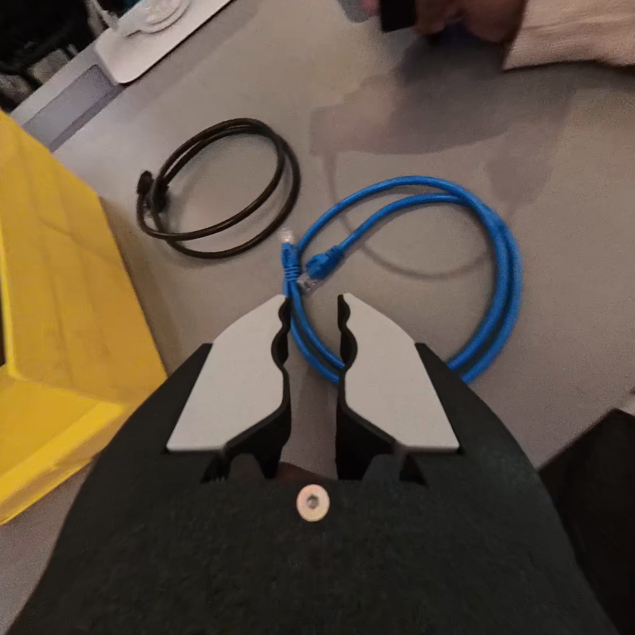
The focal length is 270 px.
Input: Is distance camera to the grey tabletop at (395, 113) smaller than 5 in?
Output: No
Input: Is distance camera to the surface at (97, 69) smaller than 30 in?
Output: Yes
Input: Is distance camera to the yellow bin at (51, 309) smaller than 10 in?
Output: Yes
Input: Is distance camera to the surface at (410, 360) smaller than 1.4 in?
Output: No
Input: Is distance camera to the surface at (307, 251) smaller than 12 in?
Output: Yes
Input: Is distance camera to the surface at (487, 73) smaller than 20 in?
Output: Yes
